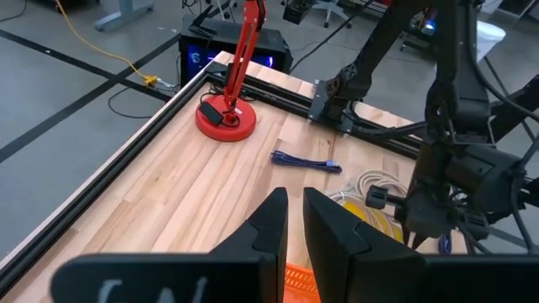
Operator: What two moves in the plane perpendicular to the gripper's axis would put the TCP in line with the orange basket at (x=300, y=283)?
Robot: 3.5 centimeters right, then 28.9 centimeters down
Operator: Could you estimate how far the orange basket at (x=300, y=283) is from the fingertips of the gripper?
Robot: ~38.0 centimeters
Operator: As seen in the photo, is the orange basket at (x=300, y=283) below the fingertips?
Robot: yes
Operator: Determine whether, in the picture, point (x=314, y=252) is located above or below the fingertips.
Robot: below
